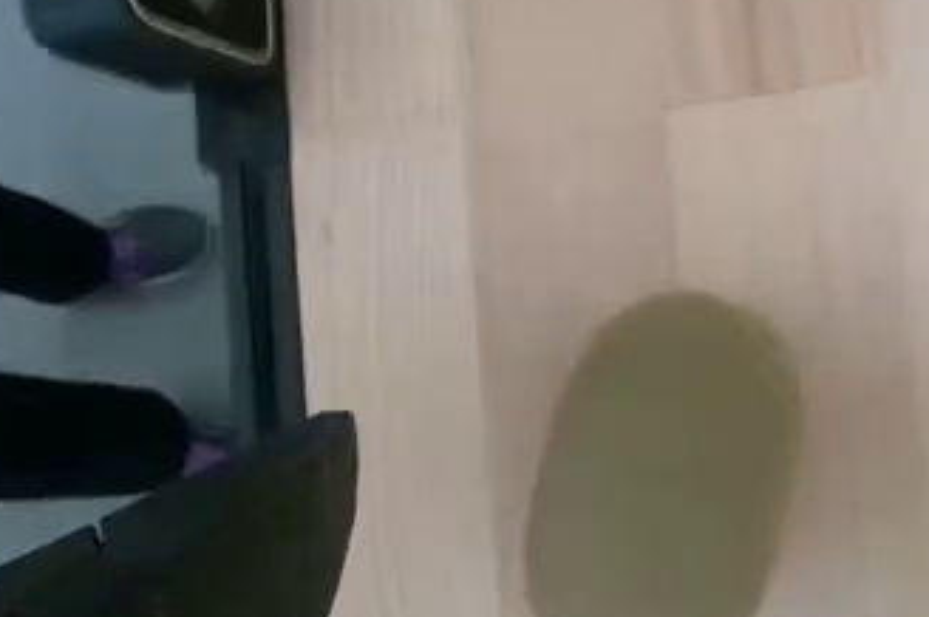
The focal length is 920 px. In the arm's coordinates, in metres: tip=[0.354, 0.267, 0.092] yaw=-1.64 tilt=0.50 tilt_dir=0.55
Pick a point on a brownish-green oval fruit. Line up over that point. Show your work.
Brownish-green oval fruit: pixel (664, 485)
Going straight down, the gripper lands at: (744, 413)
Gap right in the picture ~ -0.013 m
Gap up in the picture ~ -0.012 m
Picture right, in the arm's axes = (cos(yaw), sin(yaw)) = (cos(-1.64), sin(-1.64)) = (-0.069, -0.998)
Picture up, in the arm's axes = (-sin(yaw), cos(yaw)) = (0.998, -0.069)
Move = gap right * picture right + gap up * picture up = -0.013 * (-0.069, -0.998) + (-0.012) * (0.998, -0.069) = (-0.011, 0.014) m
Target = tip + move = (0.354, 0.267) + (-0.011, 0.014) = (0.343, 0.281) m
Length of the move = sqrt((-0.011)**2 + 0.014**2) = 0.018 m
Lined up to begin with (within 0.02 m)? 0.018 < 0.02, so yes
